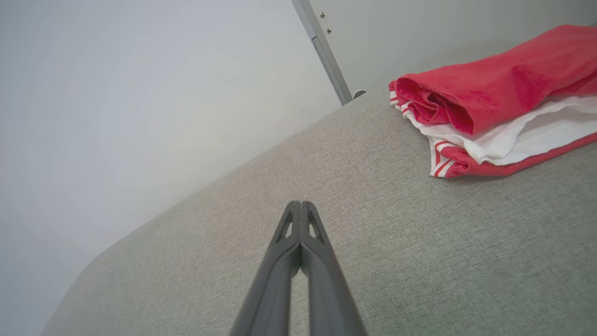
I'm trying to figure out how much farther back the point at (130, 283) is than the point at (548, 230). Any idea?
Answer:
22 cm
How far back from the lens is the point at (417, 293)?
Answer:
15 cm
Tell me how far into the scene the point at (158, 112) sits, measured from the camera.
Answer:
56 cm
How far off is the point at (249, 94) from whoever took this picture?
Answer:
58 cm
